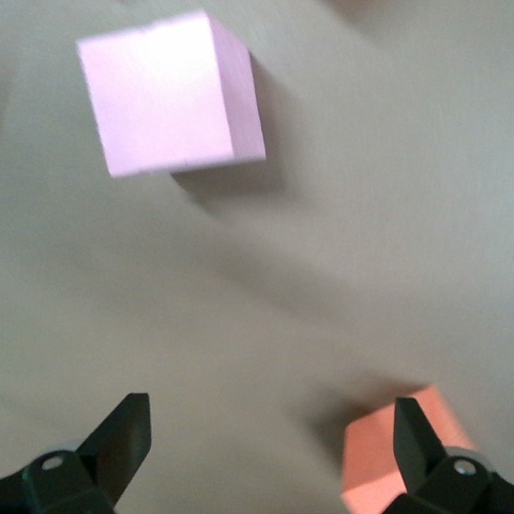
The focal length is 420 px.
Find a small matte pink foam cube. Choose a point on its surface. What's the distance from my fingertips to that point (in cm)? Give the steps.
Where the fingertips would meet: pixel (272, 418), depth ≈ 16.4 cm
Small matte pink foam cube: pixel (170, 82), depth ≈ 17.6 cm
Forward = object depth − fingertip depth = 17.6 − 16.4 = 1.2 cm
Right of the fingertips ≈ -4.4 cm
Down from the fingertips ≈ -13.9 cm
Distance = √(forward² + right² + down²) = √(1.2² + (-4.4)² + (-13.9)²) = 14.6 cm
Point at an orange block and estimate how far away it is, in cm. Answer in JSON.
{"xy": [373, 481], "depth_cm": 21.0}
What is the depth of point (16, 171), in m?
0.266
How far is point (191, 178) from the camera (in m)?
0.248
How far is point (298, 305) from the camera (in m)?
0.257
